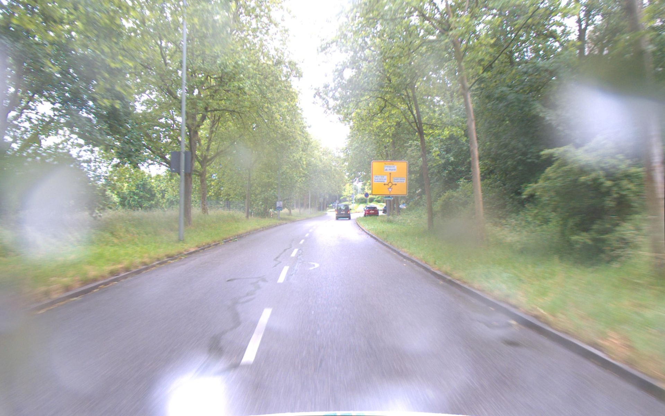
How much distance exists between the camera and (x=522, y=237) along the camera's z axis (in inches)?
638

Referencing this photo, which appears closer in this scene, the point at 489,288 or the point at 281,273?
the point at 489,288

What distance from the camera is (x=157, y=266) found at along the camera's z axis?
14850 mm

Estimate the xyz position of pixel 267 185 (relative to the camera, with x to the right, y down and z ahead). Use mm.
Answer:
(-8007, -2099, 63886)

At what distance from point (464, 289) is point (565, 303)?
324 cm

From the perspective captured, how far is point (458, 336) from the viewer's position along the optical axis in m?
6.98

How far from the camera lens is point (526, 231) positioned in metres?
16.4

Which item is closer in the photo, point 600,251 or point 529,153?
point 600,251

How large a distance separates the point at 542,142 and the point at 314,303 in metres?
13.5

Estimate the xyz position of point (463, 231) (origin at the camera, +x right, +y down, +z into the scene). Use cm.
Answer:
(531, 108, 2365)

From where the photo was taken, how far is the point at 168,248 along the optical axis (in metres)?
17.2

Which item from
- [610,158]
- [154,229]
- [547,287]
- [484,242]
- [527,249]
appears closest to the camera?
[547,287]

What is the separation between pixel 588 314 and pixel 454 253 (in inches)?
302

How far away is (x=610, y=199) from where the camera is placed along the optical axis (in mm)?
12240

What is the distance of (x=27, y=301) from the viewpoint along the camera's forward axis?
845 centimetres

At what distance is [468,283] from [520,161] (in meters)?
11.1

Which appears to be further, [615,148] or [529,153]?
[529,153]

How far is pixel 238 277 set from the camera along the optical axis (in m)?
12.7

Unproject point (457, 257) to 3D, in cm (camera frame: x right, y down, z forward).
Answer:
(311, 132, 1459)

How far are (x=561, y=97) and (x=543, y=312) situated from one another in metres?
14.7

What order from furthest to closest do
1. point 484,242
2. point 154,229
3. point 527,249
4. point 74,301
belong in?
1. point 154,229
2. point 484,242
3. point 527,249
4. point 74,301

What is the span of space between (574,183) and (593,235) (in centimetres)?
116

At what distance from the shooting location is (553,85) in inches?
801
